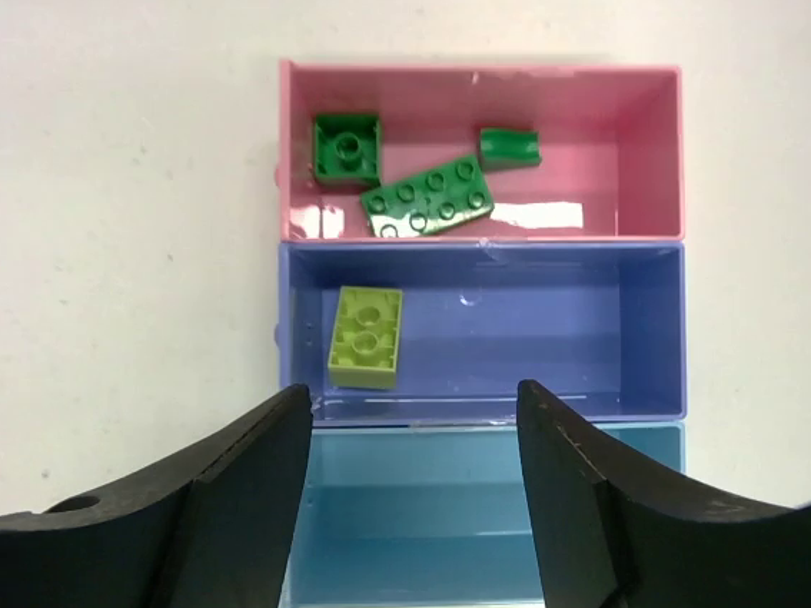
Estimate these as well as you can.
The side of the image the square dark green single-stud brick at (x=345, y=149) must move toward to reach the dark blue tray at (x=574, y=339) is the right.
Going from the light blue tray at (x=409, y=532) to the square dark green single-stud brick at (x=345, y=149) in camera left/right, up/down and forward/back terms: 1.3 inches to the left, 7.8 inches up and 0.4 inches back.
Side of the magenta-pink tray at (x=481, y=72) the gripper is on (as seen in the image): left
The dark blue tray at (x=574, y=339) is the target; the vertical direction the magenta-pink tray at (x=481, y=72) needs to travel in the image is down.
